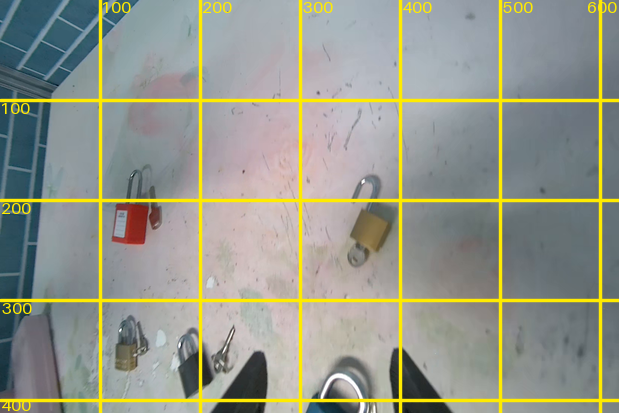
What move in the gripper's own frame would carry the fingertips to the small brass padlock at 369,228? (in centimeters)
About 3.1 centimeters to the right, 0.9 centimeters up and 8.0 centimeters forward.
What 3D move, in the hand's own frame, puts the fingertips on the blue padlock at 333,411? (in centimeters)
About 0.6 centimeters to the right, 9.1 centimeters down and 3.3 centimeters forward.
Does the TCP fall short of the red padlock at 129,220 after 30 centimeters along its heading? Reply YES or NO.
NO
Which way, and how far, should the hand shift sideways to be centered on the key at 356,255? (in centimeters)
Should be 2.4 centimeters to the right.
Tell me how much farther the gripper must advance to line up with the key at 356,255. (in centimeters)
I'd say 8.2 centimeters.
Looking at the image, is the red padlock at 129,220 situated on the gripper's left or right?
Left!
